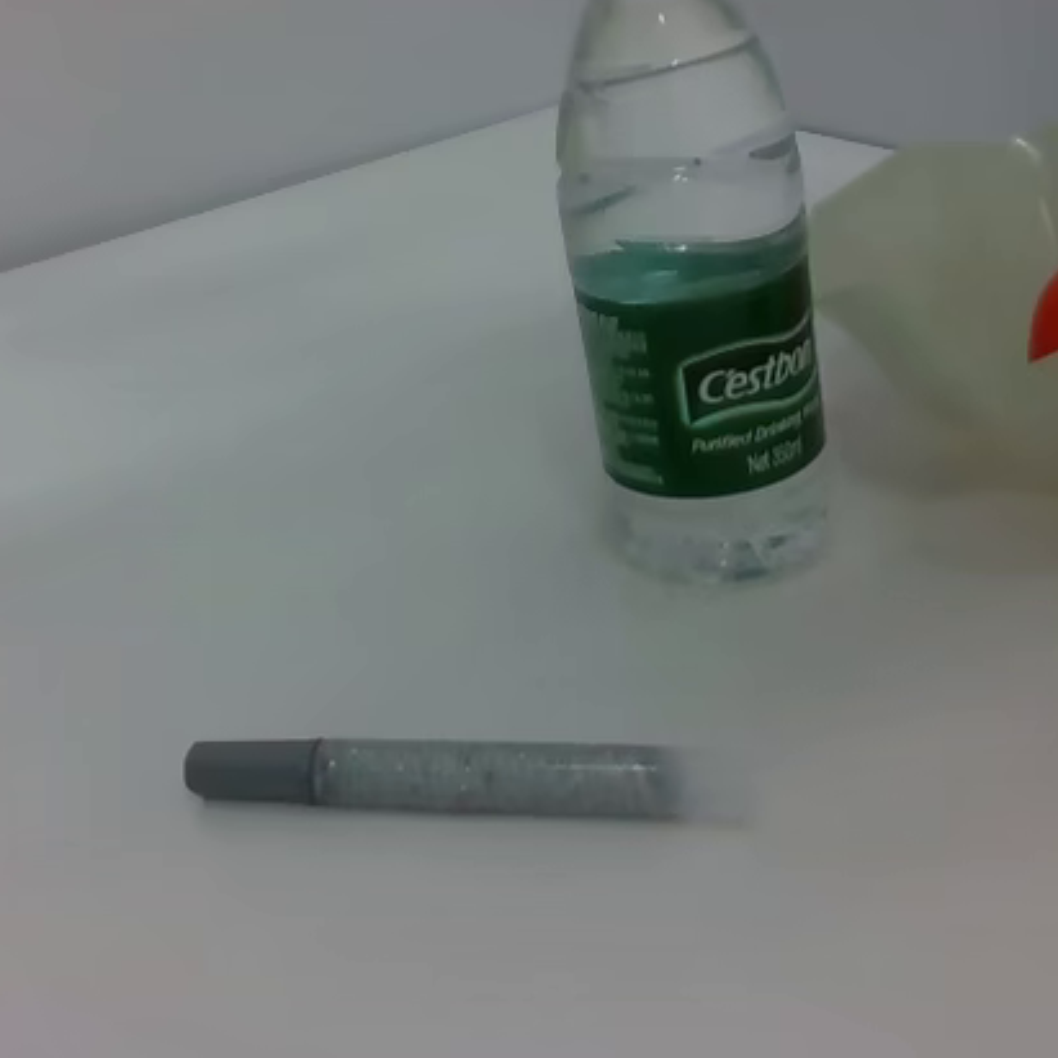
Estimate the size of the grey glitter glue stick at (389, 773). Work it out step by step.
Actual size: about 12.8 cm
Edges: (186, 767), (721, 785)
Apparent size = sqrt((721 - 186)^2 + (785 - 767)^2) = 535 px
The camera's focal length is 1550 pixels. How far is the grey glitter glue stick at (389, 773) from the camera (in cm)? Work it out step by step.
Distance = focal length * actual size / apparent size = 1550 * 12.8 / 535 = 37.1 cm
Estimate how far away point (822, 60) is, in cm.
76.4
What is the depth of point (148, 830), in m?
0.370
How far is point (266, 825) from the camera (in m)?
0.363
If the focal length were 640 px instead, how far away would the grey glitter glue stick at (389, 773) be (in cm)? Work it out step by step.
Distance = focal length * actual size / apparent size = 640 * 12.8 / 535 = 15.3 cm
